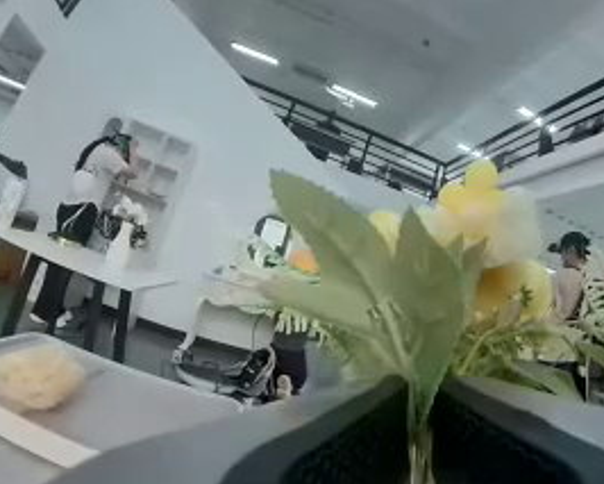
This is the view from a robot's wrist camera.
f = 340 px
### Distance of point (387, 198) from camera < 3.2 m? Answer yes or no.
no

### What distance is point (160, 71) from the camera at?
approximately 3.52 m

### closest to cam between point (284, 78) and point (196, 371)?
point (196, 371)

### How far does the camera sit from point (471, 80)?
approximately 5.77 m

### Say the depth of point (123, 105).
approximately 3.42 m

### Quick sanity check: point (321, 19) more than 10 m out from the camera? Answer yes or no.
no

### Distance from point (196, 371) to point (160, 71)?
approximately 2.97 m

